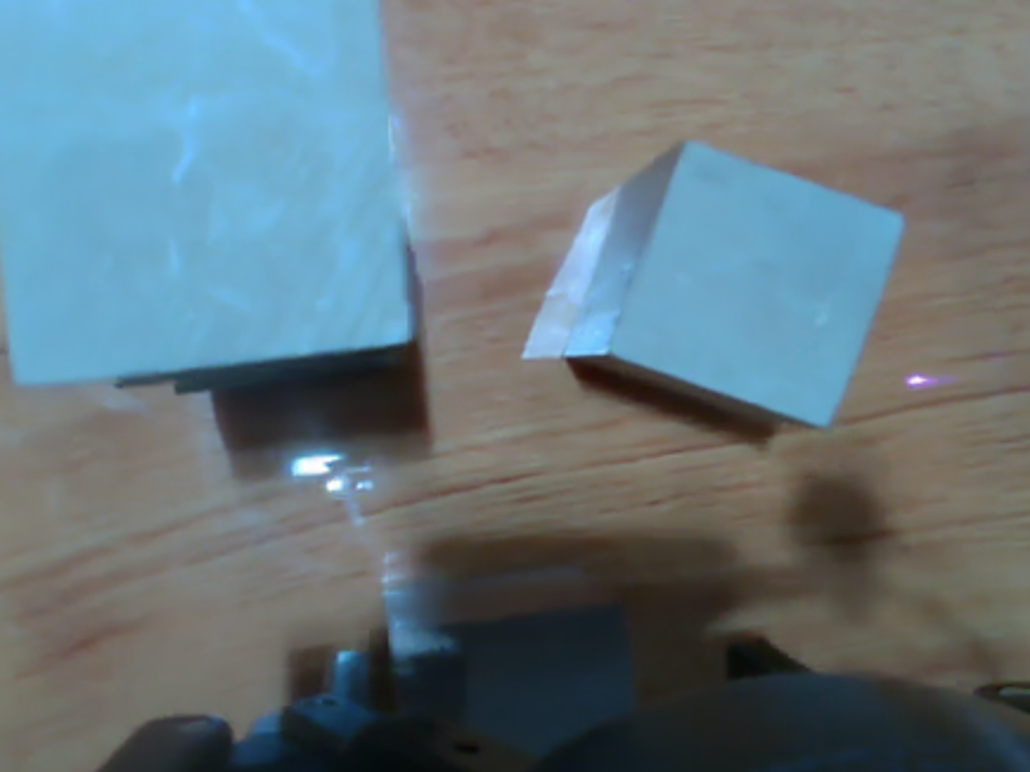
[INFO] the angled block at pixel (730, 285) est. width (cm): 6
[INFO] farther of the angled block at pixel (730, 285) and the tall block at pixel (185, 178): angled block
